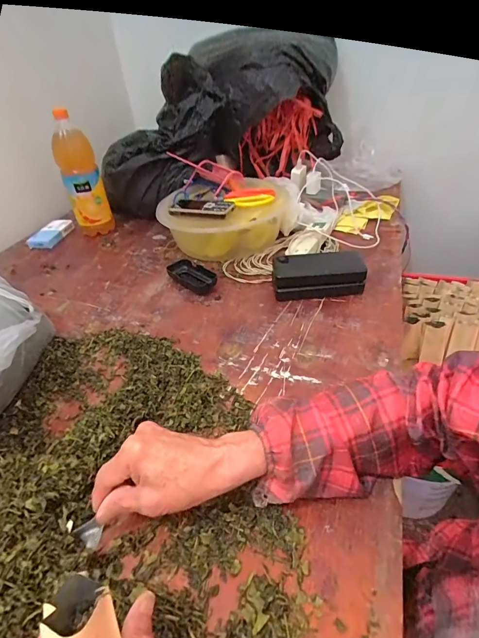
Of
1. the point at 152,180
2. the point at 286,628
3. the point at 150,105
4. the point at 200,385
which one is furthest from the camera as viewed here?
the point at 150,105

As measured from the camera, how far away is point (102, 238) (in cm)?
86.9

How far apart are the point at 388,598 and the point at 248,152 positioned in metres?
0.95

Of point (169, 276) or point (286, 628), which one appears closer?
point (286, 628)

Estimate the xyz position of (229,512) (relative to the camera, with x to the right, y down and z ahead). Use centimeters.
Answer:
(-1.0, 19.4, 36.0)

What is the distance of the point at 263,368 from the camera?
510mm

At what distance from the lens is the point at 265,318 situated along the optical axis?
0.60m

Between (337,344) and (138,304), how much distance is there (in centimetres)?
35.8

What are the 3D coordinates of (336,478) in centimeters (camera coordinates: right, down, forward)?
(9.2, 15.1, 34.0)

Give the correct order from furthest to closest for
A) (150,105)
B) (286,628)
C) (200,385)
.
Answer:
(150,105)
(200,385)
(286,628)

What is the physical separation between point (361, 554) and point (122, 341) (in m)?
0.42

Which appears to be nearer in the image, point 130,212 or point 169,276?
point 169,276

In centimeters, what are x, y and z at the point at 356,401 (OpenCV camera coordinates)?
(11.4, 8.0, 35.0)

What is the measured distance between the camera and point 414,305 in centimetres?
84.6

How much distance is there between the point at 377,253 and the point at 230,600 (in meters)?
0.61

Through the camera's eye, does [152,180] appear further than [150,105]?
No

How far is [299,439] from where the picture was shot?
13.16 inches

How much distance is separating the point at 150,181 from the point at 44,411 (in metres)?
0.60

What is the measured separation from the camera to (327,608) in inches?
11.78

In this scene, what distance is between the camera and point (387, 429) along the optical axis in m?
0.34

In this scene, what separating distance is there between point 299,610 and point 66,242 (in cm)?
87.5

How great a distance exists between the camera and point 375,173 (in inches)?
36.55

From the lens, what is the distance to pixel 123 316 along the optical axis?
0.63 m
